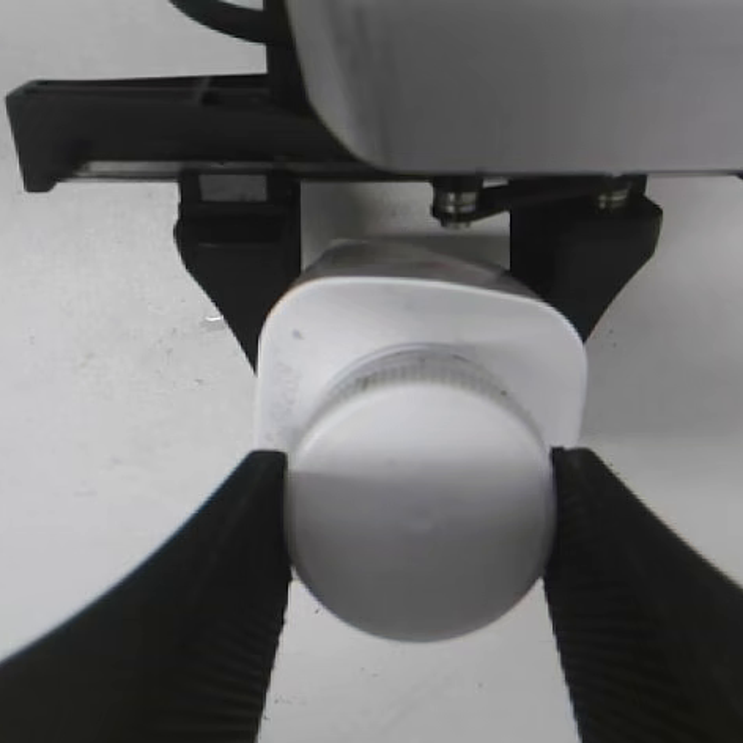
I need the distance from the fingertips to the cap. (Unit: m) Answer: 0.015 meters
